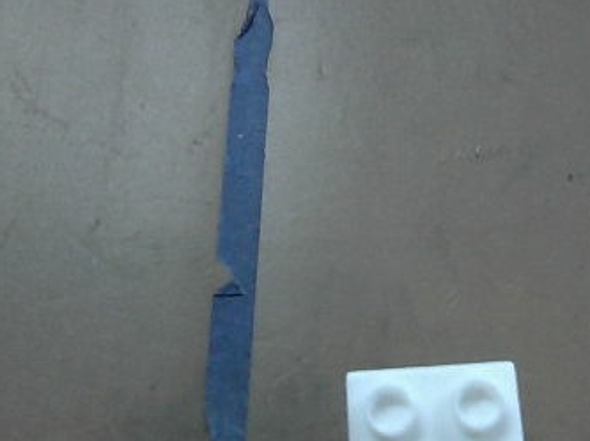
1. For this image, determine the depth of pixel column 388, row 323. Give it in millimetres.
The camera is 188 millimetres from pixel column 388, row 323.
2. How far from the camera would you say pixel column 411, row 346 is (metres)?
Roughly 0.186 metres from the viewpoint.
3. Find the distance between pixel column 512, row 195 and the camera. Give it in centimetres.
Its depth is about 19.5 centimetres.
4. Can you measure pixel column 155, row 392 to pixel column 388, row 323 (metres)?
About 0.055 metres apart.
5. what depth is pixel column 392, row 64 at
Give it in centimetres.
That's 21.1 centimetres.
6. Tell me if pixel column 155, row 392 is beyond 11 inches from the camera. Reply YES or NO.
NO
